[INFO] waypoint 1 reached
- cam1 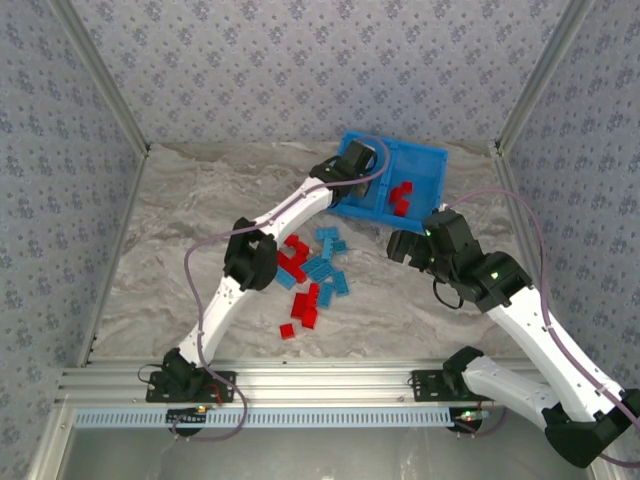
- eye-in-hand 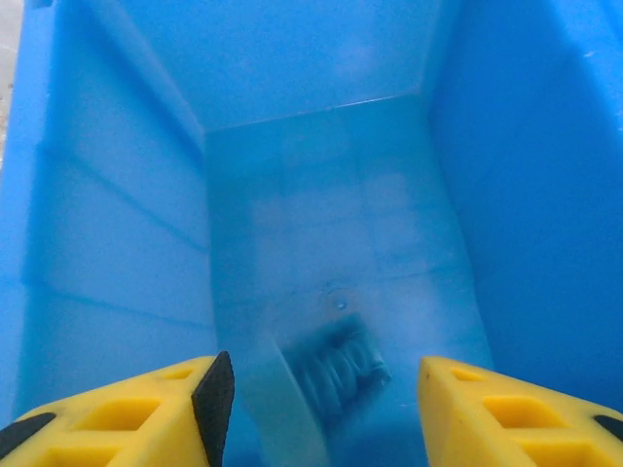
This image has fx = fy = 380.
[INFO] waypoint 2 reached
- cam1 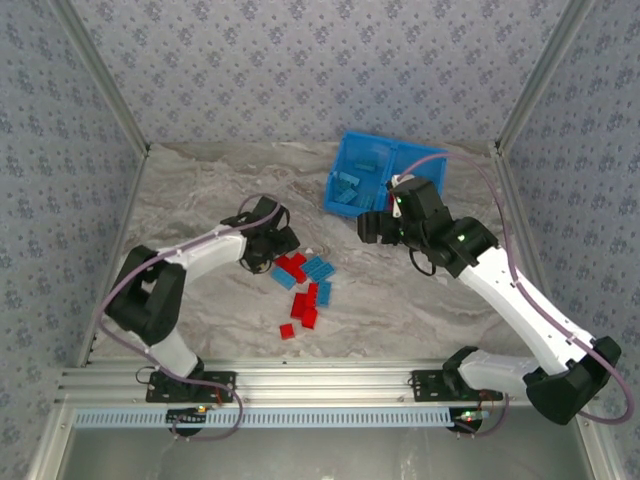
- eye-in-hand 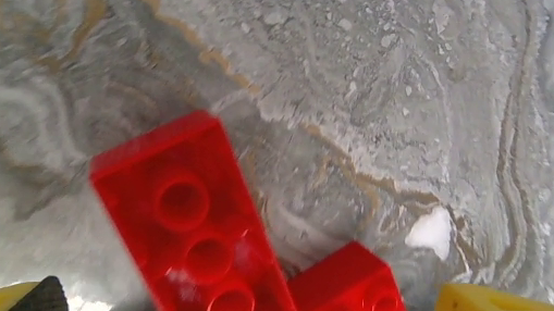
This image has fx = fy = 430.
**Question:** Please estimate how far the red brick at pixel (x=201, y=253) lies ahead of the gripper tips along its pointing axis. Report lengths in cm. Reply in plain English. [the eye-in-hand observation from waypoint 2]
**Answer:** Along the gripper's pointing direction, the red brick at pixel (x=201, y=253) lies ahead of the fingertips by 1.5 cm.

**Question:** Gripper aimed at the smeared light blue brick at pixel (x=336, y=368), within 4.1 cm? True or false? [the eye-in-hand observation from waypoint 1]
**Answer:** false

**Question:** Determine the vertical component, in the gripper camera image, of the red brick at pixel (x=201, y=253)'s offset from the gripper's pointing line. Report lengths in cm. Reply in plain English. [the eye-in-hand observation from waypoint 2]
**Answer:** From the hand camera's perspective, the red brick at pixel (x=201, y=253) is offset from the gripper centerline by 0.2 cm up.

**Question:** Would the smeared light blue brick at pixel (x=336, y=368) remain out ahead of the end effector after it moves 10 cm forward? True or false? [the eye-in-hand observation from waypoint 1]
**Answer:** false

